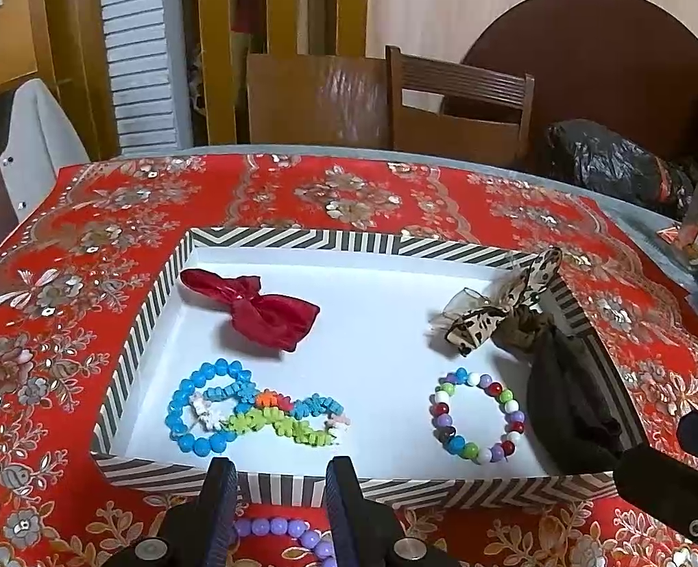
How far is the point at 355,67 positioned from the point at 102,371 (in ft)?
3.109

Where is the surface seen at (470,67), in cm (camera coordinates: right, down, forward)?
(31.3, -54.3, 92.5)

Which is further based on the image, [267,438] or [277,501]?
[267,438]

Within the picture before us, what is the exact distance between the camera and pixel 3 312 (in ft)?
0.968

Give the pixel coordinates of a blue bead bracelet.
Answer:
(208,408)

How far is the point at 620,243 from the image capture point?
53.7 cm

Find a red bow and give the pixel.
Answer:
(262, 309)

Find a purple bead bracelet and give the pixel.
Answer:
(283, 528)

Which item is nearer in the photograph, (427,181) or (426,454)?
(426,454)

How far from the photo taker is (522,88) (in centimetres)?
95.1

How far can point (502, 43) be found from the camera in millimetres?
1024

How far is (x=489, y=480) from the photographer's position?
180 mm

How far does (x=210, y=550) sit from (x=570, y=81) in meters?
1.343

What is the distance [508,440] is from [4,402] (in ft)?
1.136

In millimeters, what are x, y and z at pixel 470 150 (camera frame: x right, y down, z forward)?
(312, -345, 1013)

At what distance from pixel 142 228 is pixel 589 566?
0.496 m

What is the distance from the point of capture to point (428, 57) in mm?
1109

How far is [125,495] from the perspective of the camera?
184 millimetres

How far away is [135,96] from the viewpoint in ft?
3.322

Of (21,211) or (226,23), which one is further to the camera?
(226,23)
